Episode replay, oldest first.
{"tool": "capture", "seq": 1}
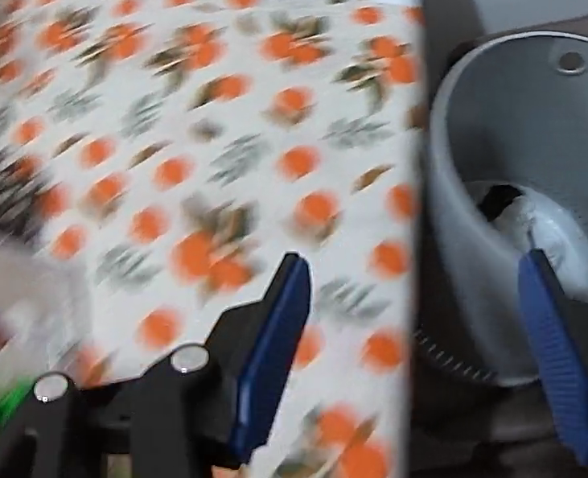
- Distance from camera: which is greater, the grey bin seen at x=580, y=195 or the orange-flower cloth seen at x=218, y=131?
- the grey bin
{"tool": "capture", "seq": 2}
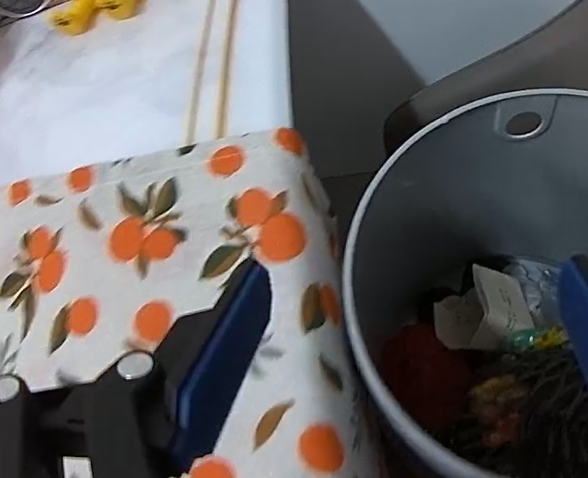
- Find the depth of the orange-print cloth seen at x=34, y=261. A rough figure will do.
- 265 mm
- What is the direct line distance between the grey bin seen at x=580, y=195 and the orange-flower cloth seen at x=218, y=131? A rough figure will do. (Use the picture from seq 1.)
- 406 mm
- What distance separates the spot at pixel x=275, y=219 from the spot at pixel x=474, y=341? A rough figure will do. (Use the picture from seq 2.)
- 222 mm
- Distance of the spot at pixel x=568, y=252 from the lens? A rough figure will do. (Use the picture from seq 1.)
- 512 mm
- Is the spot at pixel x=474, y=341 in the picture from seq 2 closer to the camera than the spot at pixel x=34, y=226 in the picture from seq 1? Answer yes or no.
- no
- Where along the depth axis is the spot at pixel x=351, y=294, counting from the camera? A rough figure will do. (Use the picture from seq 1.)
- 250 mm
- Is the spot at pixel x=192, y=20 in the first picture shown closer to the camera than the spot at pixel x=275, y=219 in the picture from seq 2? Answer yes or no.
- no
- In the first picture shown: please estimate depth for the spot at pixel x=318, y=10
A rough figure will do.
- 340 mm
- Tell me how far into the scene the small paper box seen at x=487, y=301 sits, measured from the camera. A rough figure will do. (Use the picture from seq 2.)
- 365 mm
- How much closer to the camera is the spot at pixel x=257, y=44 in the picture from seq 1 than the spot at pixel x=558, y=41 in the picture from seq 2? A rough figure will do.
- 52 mm
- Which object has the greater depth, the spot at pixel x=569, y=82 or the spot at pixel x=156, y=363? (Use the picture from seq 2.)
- the spot at pixel x=569, y=82
